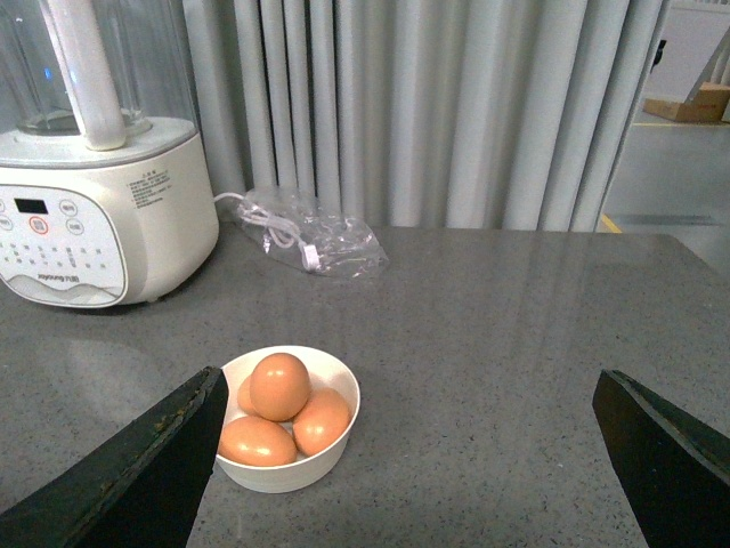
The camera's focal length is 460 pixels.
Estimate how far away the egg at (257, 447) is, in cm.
32.9
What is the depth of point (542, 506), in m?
0.309
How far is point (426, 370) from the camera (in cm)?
43.3
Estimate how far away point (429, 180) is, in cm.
72.0
